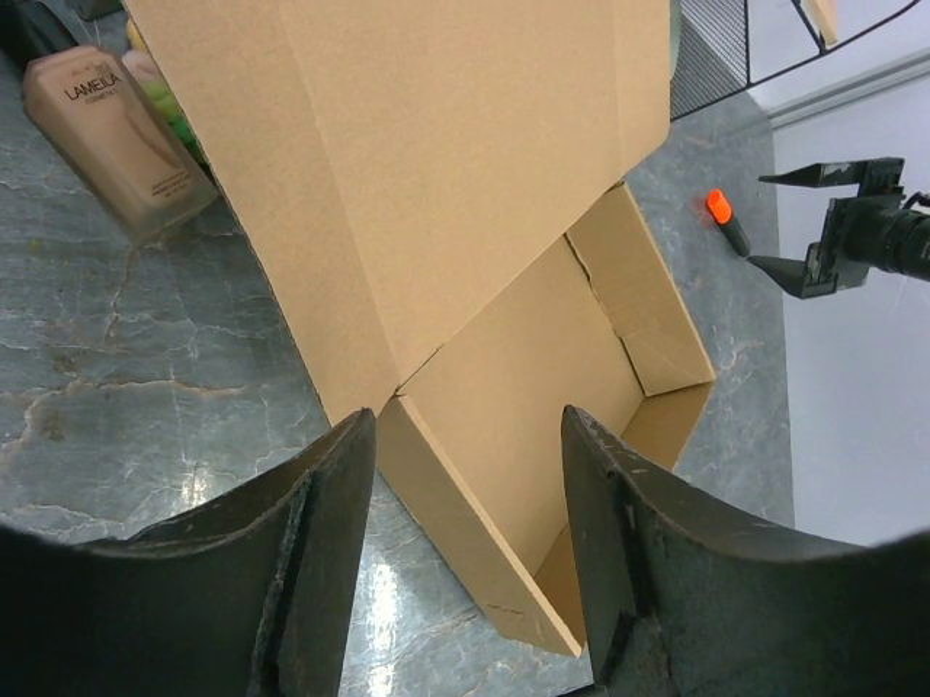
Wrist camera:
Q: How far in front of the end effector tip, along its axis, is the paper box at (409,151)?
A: Something like 0.130 m.
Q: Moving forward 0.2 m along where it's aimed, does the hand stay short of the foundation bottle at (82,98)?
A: no
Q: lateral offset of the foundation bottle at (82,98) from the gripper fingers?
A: 0.142 m left to line up with the foundation bottle at (82,98).
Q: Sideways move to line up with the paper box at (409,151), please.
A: Looks like 0.024 m left.
